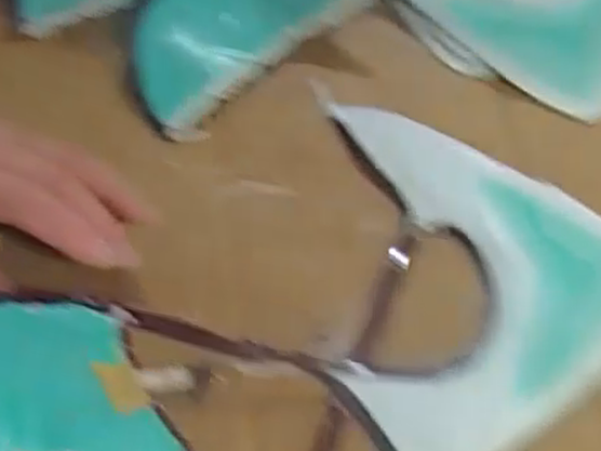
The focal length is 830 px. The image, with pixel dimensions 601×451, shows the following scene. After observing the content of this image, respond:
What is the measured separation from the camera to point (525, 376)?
37.7 centimetres

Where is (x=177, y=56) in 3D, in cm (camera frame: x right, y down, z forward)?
(-6.6, -9.1, 44.8)

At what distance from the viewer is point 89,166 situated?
369mm

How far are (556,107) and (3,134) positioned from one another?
11.28 inches

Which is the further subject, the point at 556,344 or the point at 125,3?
the point at 125,3

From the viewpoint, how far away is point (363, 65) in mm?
459

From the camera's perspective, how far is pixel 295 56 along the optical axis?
461 millimetres

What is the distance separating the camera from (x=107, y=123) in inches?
16.98

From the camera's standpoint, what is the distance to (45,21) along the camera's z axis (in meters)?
0.454

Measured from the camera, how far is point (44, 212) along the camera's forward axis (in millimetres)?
343

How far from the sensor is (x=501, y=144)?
45.5cm

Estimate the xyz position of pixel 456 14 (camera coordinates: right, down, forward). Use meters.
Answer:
(0.088, -0.119, 0.463)

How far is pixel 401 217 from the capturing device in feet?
1.393

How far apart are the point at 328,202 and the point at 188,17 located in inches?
5.20

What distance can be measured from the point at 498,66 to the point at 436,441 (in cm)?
21.7

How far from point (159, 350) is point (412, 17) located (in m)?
0.234

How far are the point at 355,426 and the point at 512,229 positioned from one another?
0.430 ft

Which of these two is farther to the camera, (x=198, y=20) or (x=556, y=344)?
(x=198, y=20)

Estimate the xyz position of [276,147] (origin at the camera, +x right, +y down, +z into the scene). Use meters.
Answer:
(-0.012, -0.041, 0.433)

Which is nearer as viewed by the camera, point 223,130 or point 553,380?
point 553,380

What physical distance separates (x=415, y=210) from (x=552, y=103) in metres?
0.105
